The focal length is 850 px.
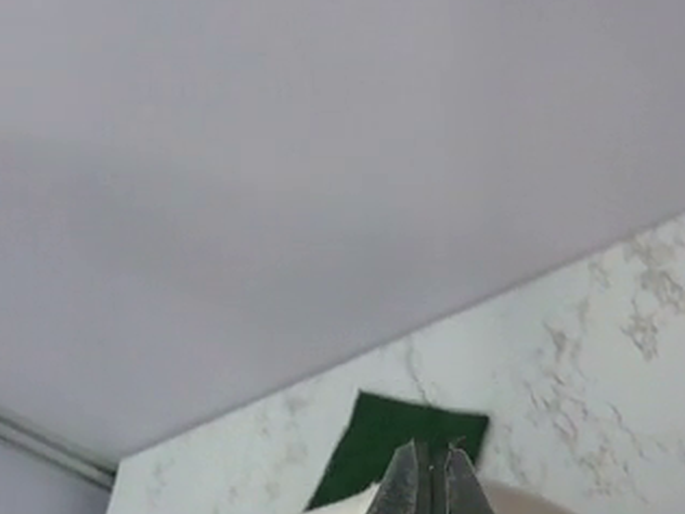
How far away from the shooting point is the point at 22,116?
0.724 metres

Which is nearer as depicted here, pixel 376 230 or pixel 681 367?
pixel 681 367

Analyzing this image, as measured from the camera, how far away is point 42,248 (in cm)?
84.3

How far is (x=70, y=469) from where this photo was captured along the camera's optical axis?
44.34 inches

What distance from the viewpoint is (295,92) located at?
68.0 centimetres

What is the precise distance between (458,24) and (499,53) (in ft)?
0.127

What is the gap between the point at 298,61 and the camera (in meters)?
0.659

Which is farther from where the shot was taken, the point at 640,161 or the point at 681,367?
the point at 640,161

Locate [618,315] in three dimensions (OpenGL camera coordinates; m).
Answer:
(0.239, -0.050, -0.709)

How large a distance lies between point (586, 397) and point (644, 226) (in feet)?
0.569

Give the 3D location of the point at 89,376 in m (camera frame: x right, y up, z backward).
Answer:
(-0.287, -0.139, -1.001)

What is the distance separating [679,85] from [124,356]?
64.5 centimetres

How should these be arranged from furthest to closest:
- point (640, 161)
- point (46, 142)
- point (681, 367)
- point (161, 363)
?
point (161, 363)
point (46, 142)
point (640, 161)
point (681, 367)

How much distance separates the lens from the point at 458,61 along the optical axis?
2.112 ft

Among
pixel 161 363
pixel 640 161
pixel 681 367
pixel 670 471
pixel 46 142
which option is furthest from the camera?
pixel 161 363

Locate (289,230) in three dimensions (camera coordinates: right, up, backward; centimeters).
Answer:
(-4.6, 2.2, -79.6)

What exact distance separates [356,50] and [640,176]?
26.0cm

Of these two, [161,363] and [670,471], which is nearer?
[670,471]

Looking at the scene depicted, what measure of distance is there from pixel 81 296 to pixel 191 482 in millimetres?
262

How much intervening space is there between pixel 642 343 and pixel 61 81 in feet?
1.652

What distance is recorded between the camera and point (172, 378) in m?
0.991

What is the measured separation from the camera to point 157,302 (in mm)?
890

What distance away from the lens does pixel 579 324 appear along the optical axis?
734 millimetres
